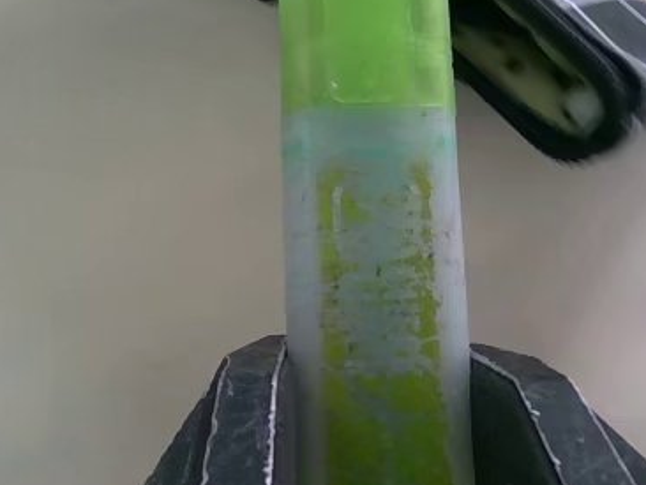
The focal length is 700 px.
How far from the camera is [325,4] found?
0.09 m

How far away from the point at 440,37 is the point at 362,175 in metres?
0.02

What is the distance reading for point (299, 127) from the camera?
92 millimetres

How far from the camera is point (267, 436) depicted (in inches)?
2.67

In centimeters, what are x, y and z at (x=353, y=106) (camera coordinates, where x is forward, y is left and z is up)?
(9.1, -0.4, 1.7)

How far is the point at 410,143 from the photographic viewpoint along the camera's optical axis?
0.294 feet

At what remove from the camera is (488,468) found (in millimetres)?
78

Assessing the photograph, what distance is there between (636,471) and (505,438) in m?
0.01

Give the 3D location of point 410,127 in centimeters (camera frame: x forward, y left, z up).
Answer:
(9.0, -1.1, 1.5)

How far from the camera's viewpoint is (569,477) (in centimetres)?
6.1

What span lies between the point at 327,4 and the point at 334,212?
29mm

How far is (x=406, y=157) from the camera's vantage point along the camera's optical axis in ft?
0.29

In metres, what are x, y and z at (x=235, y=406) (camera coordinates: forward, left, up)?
(0.073, 0.009, -0.017)

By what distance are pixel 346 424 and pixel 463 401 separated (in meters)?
0.01

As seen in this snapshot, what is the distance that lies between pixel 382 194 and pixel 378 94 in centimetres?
1.3

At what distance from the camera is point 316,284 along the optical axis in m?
0.09

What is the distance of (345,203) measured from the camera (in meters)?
0.09
